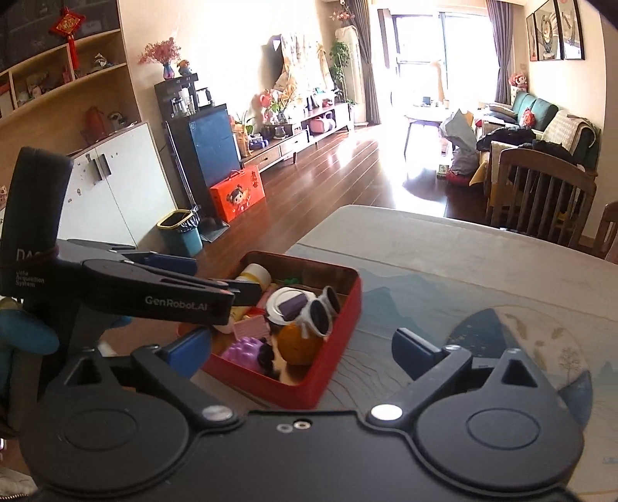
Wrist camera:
Input: Which one's further back, the surface at (361, 68) or the surface at (307, 184)?
Output: The surface at (361, 68)
Input: Camera distance of the surface at (233, 347)?
Output: 31cm
Input: Is the surface at (375, 120) in front of the surface at (403, 287), as seen from the camera?
Output: No
Input: Depth of the surface at (455, 61) from the viewer?
Output: 321cm
Input: Guess how far the surface at (464, 330) is from the lens.
Output: 33cm
